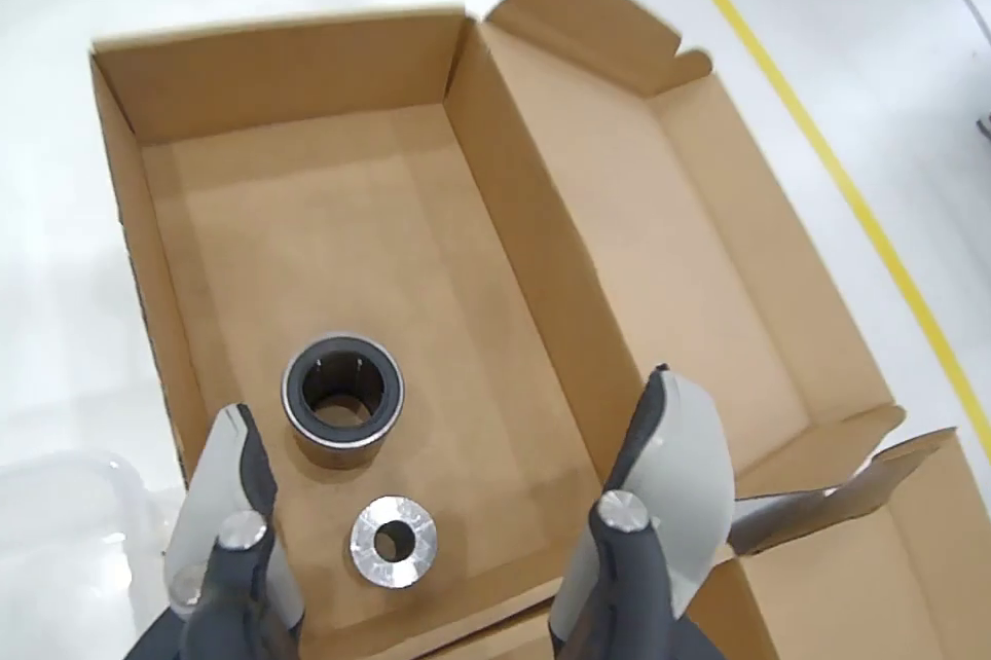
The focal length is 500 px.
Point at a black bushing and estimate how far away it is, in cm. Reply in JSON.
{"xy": [344, 396], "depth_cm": 25.6}
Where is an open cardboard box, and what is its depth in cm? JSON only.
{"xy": [273, 79], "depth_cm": 28.3}
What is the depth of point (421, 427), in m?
0.280
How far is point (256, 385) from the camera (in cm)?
26.8
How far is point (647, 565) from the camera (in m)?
0.078
